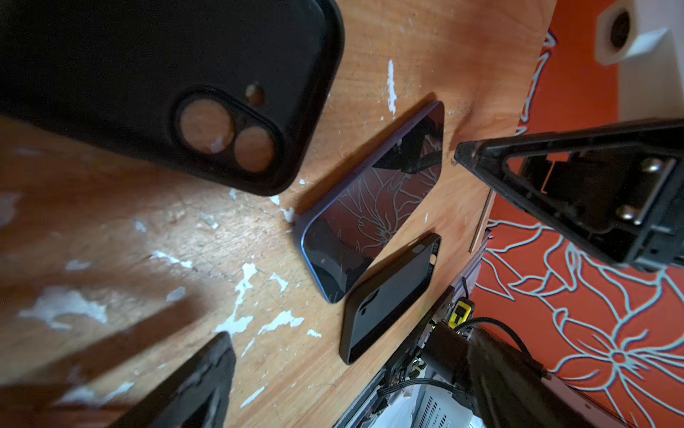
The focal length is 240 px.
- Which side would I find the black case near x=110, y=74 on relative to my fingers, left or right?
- left
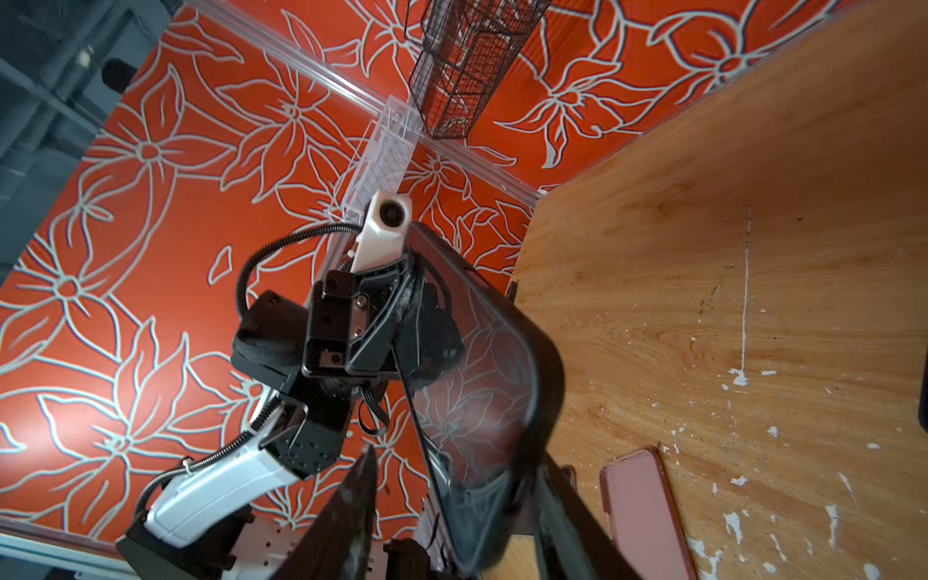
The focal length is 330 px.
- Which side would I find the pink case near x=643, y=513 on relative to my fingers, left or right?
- right
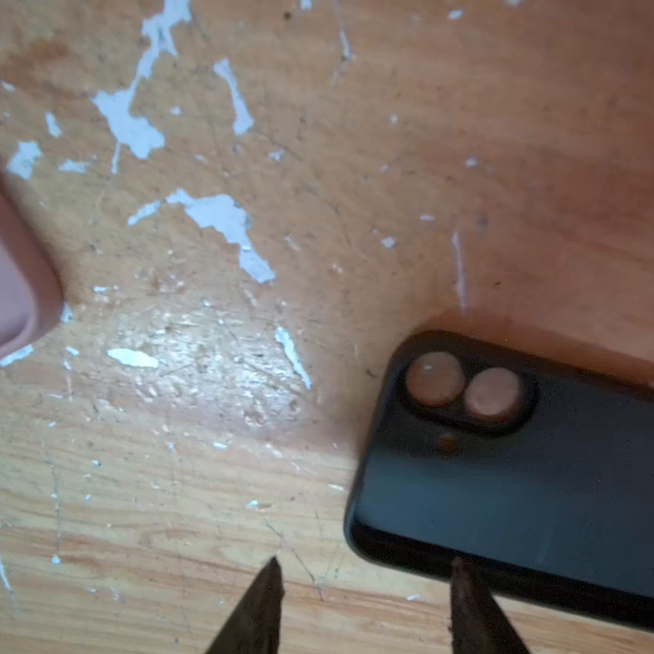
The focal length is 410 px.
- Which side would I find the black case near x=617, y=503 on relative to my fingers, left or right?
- right
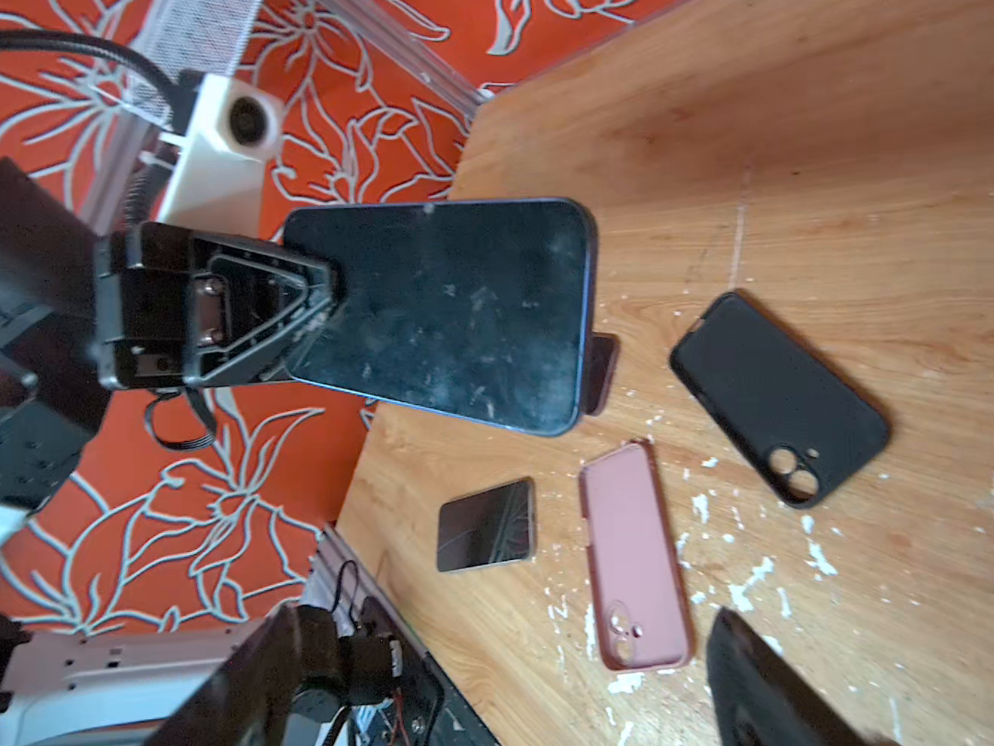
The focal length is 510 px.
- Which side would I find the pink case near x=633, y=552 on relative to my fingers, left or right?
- right
